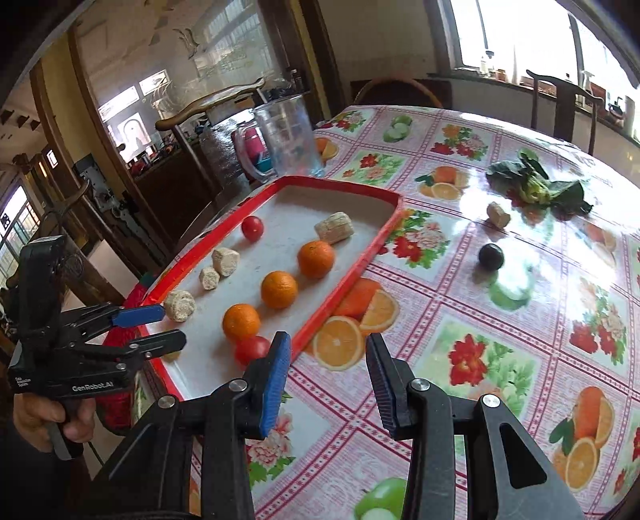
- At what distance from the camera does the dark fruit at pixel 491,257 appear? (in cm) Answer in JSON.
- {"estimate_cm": 19.0}
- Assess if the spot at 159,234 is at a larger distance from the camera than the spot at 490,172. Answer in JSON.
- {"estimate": true}
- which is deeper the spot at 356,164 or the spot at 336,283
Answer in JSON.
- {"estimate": "spot at 356,164"}
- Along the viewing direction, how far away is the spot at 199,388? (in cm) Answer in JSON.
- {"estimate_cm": 18.8}
